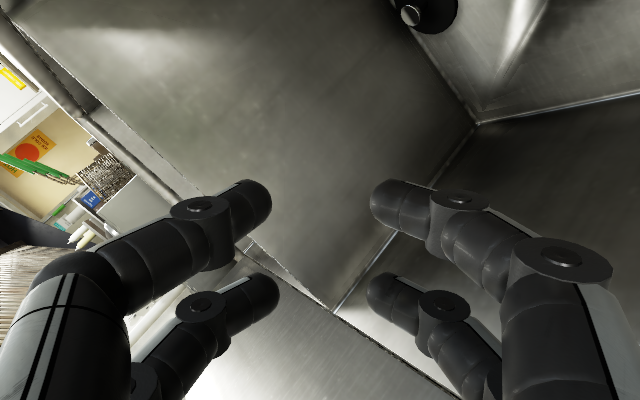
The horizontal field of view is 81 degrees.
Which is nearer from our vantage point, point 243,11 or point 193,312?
point 193,312

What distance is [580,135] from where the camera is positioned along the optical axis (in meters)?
0.405

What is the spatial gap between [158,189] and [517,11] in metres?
0.756

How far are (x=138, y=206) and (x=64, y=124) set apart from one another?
5770 millimetres

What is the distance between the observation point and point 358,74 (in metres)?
0.493

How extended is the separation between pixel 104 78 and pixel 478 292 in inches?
16.33

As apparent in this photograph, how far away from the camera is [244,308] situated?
0.127 meters

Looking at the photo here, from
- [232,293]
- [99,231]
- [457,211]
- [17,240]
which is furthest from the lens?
[17,240]

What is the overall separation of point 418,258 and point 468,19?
0.966ft

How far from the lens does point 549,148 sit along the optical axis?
0.425 metres

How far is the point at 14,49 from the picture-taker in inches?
15.98

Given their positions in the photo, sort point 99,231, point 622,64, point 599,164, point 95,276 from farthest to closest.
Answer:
point 99,231 > point 622,64 > point 599,164 > point 95,276

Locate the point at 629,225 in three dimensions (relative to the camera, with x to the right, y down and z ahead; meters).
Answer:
(0.240, 0.020, 0.293)

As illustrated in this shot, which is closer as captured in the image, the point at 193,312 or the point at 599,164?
the point at 193,312

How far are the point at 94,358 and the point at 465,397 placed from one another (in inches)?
3.52

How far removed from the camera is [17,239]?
11.586 feet

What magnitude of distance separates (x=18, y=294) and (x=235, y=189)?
2.547m

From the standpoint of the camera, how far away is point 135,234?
8.8cm

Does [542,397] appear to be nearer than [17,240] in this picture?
Yes

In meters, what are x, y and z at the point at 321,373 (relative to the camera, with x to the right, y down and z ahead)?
(0.002, 0.195, 0.423)

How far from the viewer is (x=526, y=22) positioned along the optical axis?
16.27 inches

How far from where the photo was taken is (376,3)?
50.1 cm

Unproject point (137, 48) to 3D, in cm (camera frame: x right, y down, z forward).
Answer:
(-18.6, -15.5, 38.5)
